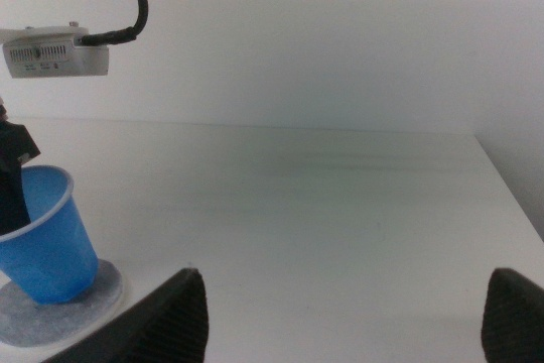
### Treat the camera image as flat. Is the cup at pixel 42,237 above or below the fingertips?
Above

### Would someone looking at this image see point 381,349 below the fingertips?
Yes

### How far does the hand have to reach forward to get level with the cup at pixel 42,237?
About 16.5 centimetres

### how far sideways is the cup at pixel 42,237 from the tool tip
18.9 centimetres to the left

